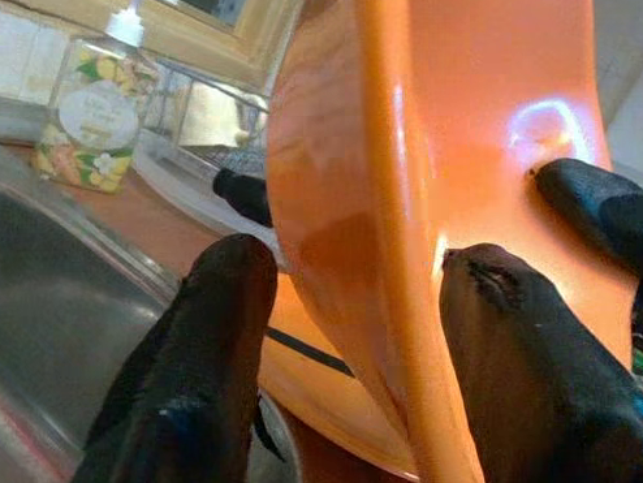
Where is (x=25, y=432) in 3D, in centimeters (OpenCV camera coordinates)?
(-21.4, 13.8, 37.4)

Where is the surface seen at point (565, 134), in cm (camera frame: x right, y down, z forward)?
(9.5, -4.2, 20.5)

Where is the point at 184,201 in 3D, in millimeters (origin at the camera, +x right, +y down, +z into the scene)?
(-129, -37, 487)

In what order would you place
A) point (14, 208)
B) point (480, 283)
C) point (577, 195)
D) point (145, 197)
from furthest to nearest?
point (145, 197) → point (14, 208) → point (577, 195) → point (480, 283)

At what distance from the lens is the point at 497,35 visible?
196mm

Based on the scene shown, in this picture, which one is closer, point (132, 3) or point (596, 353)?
point (596, 353)

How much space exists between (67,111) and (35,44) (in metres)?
0.113

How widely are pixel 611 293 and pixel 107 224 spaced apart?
35.0 cm

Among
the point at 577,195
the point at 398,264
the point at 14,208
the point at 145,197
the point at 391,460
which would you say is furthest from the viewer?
the point at 145,197

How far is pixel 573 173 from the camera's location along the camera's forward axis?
19.3 cm

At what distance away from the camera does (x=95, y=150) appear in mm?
431

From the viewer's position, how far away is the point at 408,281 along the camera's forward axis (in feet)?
0.206

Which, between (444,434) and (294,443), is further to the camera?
(294,443)

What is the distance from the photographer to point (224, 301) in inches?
3.02

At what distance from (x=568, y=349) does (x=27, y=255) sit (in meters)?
0.389

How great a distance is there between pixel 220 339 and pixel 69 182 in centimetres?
41.9

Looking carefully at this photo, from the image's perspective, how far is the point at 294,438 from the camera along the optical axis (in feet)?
0.897

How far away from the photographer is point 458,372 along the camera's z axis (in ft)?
0.309

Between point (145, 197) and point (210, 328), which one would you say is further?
point (145, 197)

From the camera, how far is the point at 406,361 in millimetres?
64

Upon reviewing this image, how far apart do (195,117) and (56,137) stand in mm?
181

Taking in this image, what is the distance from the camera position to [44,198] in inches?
15.00

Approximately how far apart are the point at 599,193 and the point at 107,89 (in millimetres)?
370
